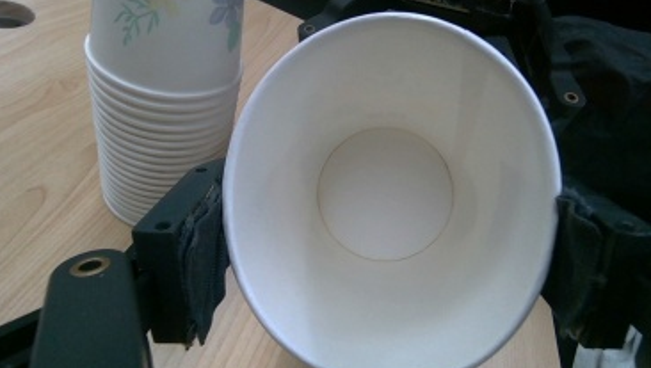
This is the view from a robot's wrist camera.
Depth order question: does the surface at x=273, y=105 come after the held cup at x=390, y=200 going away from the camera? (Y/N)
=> N
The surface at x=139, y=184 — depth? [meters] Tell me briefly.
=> Somewhere near 0.209m.
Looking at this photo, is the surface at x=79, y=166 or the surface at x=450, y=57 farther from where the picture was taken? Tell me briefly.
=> The surface at x=79, y=166, I'd say.
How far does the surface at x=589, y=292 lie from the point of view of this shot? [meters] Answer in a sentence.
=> It's about 0.072m away.
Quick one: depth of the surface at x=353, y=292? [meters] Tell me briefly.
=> About 0.107m from the camera.
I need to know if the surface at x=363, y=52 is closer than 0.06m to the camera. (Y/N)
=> N
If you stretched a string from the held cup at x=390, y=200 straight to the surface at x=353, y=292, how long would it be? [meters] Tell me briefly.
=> approx 0.040m
